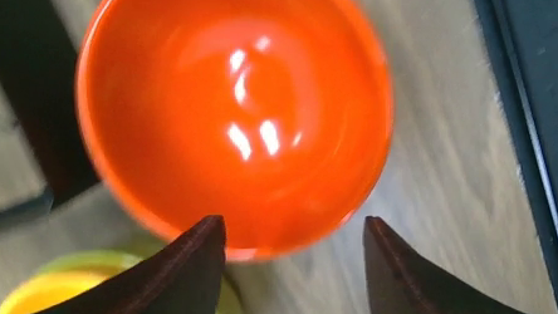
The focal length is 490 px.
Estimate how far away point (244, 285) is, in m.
0.258
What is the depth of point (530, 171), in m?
0.216
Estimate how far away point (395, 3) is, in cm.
20.4
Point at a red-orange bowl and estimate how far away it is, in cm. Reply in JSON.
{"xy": [233, 83], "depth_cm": 21.1}
